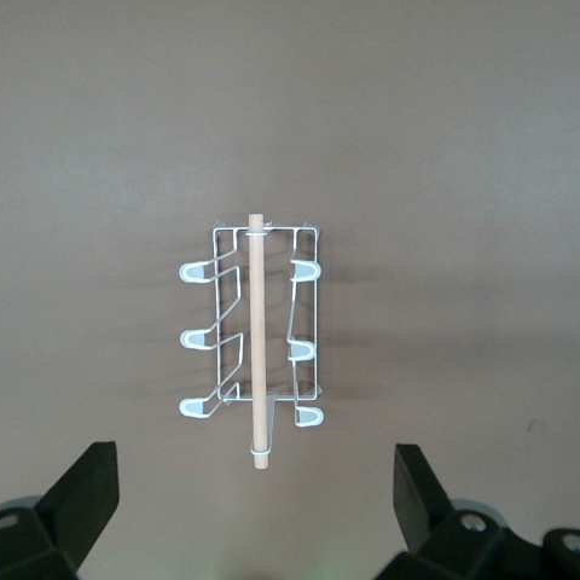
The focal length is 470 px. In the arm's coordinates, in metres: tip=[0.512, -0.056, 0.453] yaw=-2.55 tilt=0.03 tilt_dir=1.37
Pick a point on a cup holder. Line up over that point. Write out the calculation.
Cup holder: at (253, 342)
Spot straight below the gripper: (284, 305)
Offset right in the picture ~ -0.026 m
Offset up in the picture ~ -0.012 m
Picture right, in the arm's axes = (cos(yaw), sin(yaw)) = (cos(-2.55), sin(-2.55)) = (-0.830, -0.558)
Picture up, in the arm's axes = (-sin(yaw), cos(yaw)) = (0.558, -0.830)
Move = offset right * picture right + offset up * picture up = -0.026 * (-0.830, -0.558) + (-0.012) * (0.558, -0.830) = (0.015, 0.024) m
Goal = tip + move = (0.512, -0.056) + (0.015, 0.024) = (0.527, -0.032) m
Distance to move = sqrt(0.015**2 + 0.024**2) = 0.028 m
Lined up to begin with (within 0.02 m)? 0.028 >= 0.02, so no
